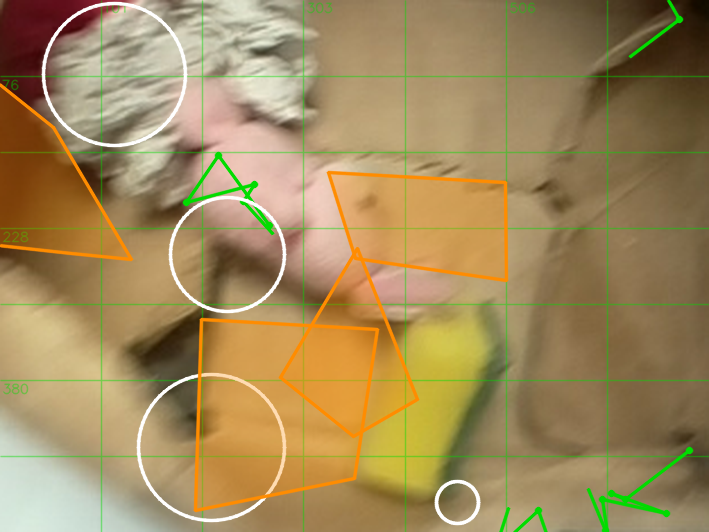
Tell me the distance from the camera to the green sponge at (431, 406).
roughly 21.5 cm

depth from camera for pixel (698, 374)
roughly 25.7 cm

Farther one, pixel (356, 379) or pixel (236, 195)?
pixel (356, 379)

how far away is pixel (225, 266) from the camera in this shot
roughly 25.1 cm

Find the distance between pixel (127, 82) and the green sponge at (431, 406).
roughly 12.9 cm

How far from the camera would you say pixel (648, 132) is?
roughly 27.2 cm

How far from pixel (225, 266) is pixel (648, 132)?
roughly 14.8 cm

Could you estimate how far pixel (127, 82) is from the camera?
roughly 21.8 cm

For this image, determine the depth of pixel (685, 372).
roughly 25.7 cm

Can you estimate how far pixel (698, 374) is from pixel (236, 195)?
roughly 15.9 cm

